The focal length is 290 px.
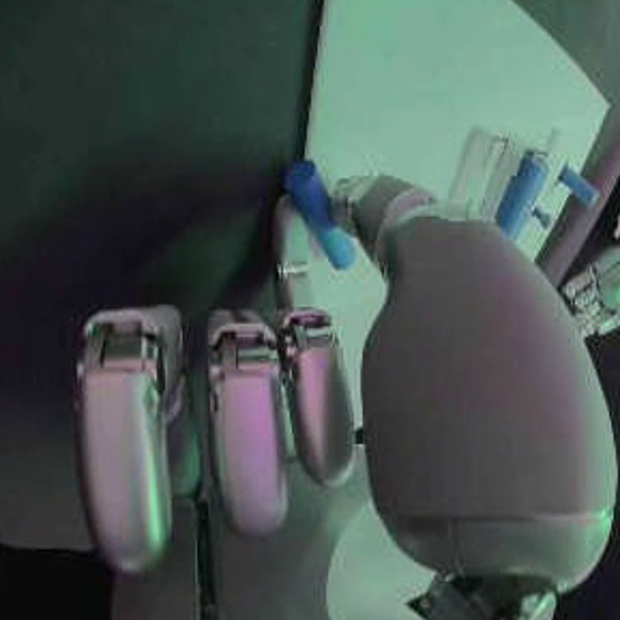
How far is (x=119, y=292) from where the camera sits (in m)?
0.12

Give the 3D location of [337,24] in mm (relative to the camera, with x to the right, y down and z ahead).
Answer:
(7, -86, 87)

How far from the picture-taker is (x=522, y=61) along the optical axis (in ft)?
0.41

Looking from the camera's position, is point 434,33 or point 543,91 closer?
point 434,33

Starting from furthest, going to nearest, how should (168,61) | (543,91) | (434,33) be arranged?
(543,91), (434,33), (168,61)

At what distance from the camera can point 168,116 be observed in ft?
0.29

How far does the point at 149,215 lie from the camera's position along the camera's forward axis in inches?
4.22

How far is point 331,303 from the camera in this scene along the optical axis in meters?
0.18

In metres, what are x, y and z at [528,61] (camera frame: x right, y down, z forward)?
(0.141, -0.133, 0.125)

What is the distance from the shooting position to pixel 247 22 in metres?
0.08

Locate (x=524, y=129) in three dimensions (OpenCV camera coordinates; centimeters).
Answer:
(16.1, -11.0, 16.2)

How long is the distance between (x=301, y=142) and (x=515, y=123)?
16.3cm

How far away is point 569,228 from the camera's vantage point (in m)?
0.37

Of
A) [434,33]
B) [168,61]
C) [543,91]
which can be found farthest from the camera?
[543,91]

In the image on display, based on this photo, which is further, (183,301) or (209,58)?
(183,301)

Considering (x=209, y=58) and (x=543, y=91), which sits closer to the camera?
(x=209, y=58)

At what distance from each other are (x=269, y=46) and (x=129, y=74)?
1.96 inches

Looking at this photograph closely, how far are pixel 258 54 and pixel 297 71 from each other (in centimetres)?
1.7

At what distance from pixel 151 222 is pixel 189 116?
0.04 m

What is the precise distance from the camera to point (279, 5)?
79mm

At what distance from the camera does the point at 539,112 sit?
0.16 m

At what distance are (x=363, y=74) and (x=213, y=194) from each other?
75 mm

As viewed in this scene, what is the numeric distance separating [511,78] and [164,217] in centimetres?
20.8
